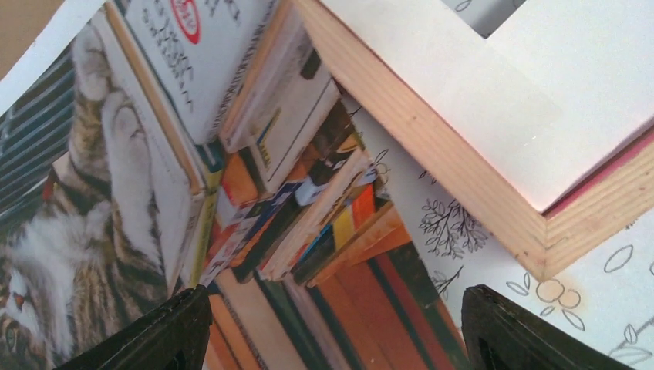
Q1. For this image, determine the depth of point 69,312.
A: 43.0 cm
B: 9.2 cm
C: 4.3 cm
D: 19.9 cm
A1. D

Q2. For this image, determine the depth of point 394,285.
A: 26.0 cm
B: 12.8 cm
C: 18.2 cm
A2. B

Q3. For this image, determine the depth of point 583,284.
A: 23.2 cm
B: 5.5 cm
C: 11.3 cm
D: 47.5 cm
A3. C

Q4. For this image, determine the depth of point 431,326.
A: 7.9 cm
B: 12.6 cm
A4. B

Q5. For this image, determine the depth of point 28,307.
A: 60.7 cm
B: 42.8 cm
C: 30.1 cm
D: 21.2 cm
A5. D

Q6. For this image, determine the depth of point 614,317.
A: 2.6 cm
B: 11.1 cm
C: 5.3 cm
D: 23.0 cm
A6. B

